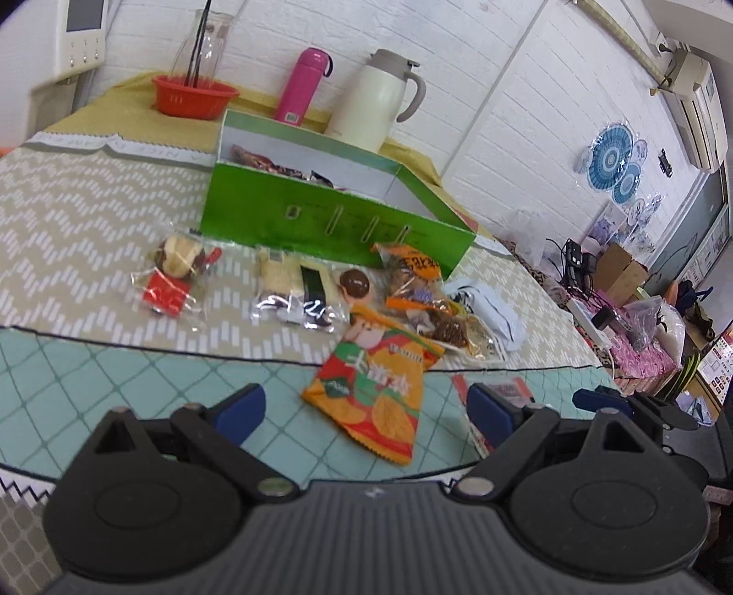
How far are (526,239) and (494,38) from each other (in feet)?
2.128

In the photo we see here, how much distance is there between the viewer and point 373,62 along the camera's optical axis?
23.03 inches

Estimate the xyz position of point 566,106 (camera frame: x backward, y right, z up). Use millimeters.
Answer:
(-848, 614, 644)

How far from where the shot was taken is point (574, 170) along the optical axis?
1.043 m

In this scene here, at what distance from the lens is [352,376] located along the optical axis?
8.00 inches

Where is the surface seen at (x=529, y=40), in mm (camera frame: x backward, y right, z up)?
(-664, 422, 737)

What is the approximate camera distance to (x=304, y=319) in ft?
0.755

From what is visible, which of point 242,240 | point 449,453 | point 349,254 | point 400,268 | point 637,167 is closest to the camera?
point 449,453

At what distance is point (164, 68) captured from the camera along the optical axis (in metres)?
0.488

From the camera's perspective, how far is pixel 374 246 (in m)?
0.319

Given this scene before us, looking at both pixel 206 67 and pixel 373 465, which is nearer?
pixel 373 465

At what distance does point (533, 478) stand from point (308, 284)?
21.3cm

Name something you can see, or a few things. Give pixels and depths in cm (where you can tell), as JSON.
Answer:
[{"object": "orange chip bag", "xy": [374, 389], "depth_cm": 20.3}, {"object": "glass carafe", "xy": [209, 55]}, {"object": "green box", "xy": [330, 220], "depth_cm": 28.4}, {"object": "red label", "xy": [165, 294], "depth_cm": 17.9}, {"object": "biscuit pack", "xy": [298, 293], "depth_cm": 23.4}]

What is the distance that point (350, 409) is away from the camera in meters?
0.188

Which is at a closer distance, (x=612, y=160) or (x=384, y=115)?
(x=384, y=115)

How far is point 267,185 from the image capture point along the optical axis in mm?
240

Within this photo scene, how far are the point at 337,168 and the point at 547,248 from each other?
871mm

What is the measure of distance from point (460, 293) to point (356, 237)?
0.406ft
